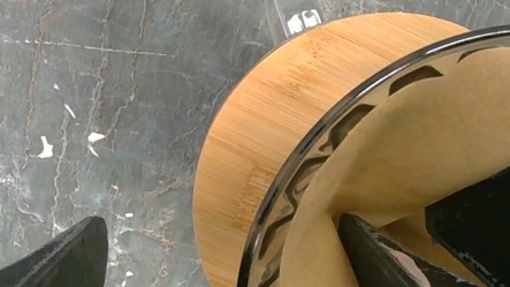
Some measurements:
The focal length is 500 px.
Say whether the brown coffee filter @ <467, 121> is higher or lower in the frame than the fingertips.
higher

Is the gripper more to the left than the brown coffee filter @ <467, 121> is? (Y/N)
Y

